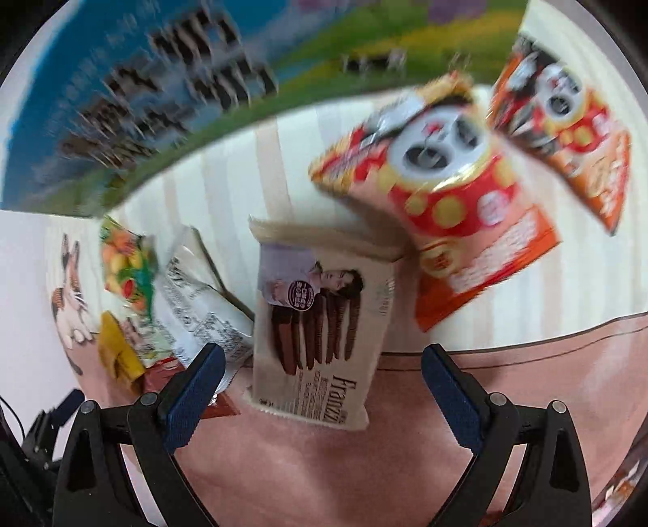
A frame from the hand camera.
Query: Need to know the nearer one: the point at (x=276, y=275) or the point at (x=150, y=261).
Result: point at (x=276, y=275)
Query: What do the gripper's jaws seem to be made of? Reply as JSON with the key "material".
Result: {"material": "black plastic with dark blue pads"}
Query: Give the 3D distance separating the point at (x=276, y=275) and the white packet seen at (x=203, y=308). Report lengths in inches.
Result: 2.2
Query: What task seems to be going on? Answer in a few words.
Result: Picking up snack packets
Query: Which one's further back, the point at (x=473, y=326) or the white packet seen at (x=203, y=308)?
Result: white packet seen at (x=203, y=308)
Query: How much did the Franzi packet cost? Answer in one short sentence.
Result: I can't tell its price from the photo.
